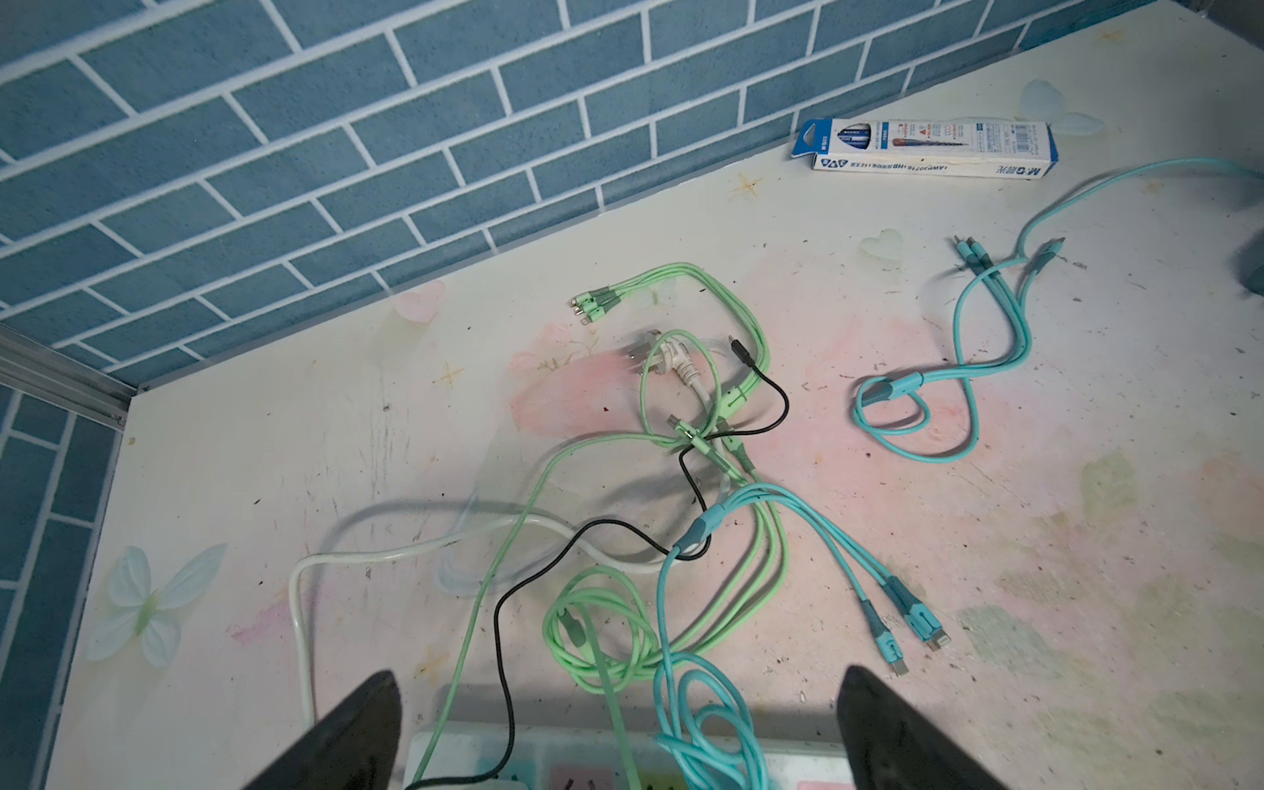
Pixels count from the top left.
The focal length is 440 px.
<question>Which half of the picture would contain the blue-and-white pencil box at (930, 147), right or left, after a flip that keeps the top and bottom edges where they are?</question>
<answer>Left</answer>
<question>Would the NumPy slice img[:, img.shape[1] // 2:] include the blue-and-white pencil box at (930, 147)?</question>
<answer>Yes</answer>
